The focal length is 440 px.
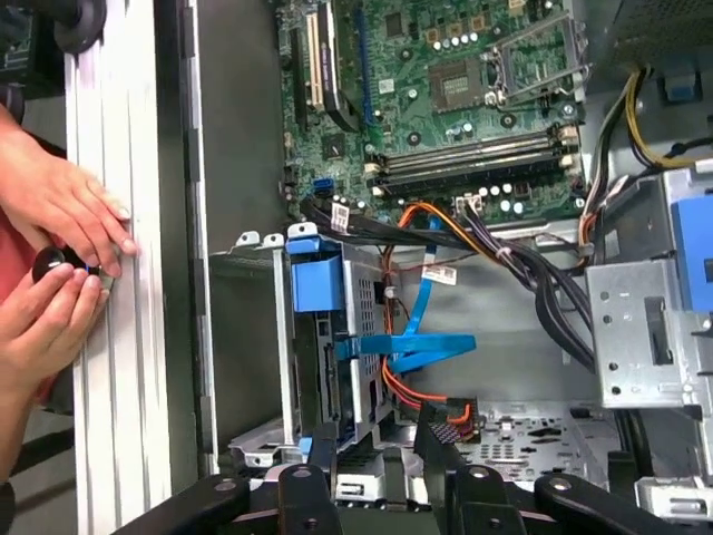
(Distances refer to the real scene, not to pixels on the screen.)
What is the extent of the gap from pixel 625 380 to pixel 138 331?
1.491 feet

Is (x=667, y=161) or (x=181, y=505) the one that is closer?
(x=181, y=505)

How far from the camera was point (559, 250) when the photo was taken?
0.343 m

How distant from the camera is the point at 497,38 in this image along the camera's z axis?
35.4 cm

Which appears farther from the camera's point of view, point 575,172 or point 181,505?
point 575,172

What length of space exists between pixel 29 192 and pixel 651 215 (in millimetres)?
556

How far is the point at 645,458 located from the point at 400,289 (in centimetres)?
20.6

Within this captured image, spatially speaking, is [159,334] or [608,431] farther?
[159,334]

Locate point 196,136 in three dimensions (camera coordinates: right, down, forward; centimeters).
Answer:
(-9.2, -8.0, 25.7)

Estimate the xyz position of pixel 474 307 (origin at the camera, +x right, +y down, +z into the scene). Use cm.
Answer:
(9.9, 2.8, 36.7)

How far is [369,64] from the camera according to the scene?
391 millimetres

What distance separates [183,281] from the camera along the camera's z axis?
246 millimetres

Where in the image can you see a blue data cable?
[412, 346]

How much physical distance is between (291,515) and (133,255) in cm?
45.8

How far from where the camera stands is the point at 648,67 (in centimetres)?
30.6

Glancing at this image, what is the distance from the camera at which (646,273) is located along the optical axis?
0.609 feet

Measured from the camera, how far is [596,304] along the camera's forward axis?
0.627 ft

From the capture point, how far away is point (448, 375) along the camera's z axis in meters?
0.370
